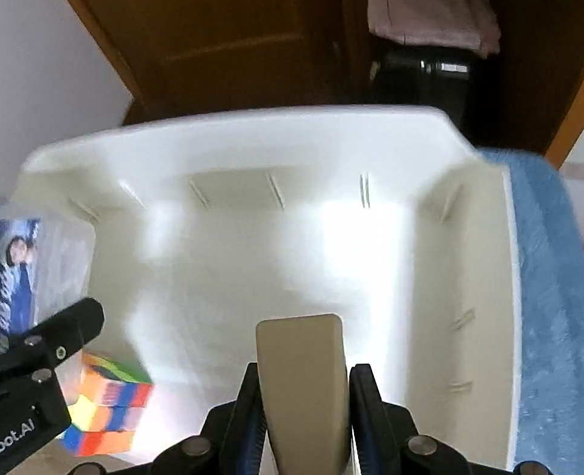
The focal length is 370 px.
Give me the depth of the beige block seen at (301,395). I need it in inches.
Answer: The depth is 3.7 inches.
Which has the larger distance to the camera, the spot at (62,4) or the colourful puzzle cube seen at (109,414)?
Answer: The spot at (62,4) is more distant.
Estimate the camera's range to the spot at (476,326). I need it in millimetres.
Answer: About 156 millimetres.
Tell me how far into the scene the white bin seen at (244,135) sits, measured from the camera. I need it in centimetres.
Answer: 19.2 centimetres or so.
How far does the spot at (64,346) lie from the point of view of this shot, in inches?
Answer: The depth is 4.8 inches.
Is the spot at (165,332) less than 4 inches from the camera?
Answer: No
